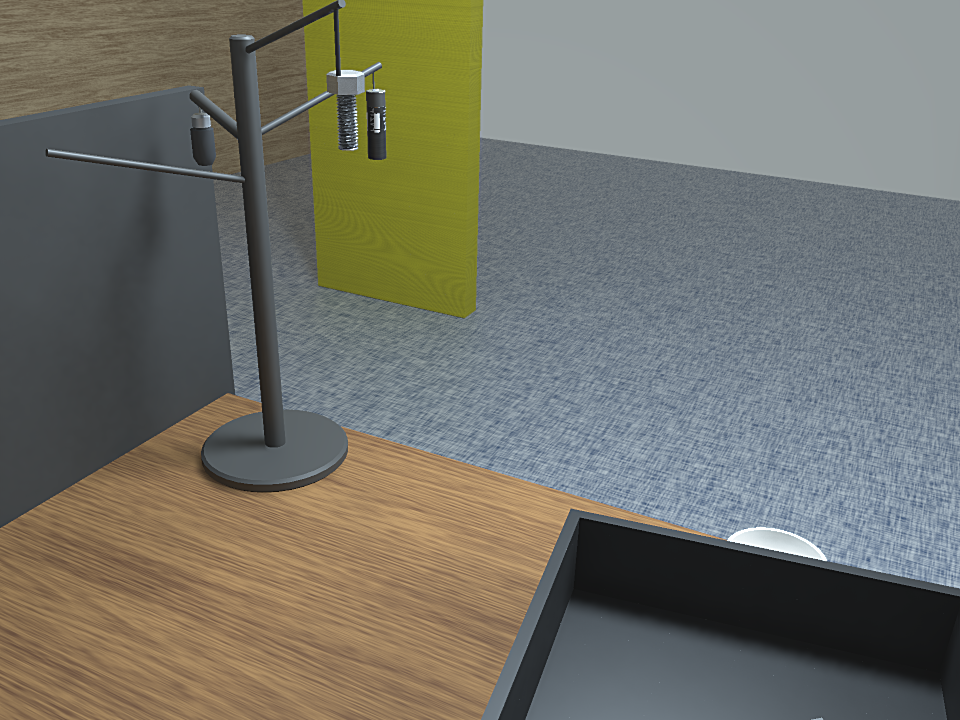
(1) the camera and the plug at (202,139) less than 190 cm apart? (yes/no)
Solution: yes
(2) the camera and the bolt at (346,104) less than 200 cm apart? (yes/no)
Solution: yes
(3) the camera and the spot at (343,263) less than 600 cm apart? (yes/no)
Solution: yes
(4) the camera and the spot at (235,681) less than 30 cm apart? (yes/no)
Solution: no
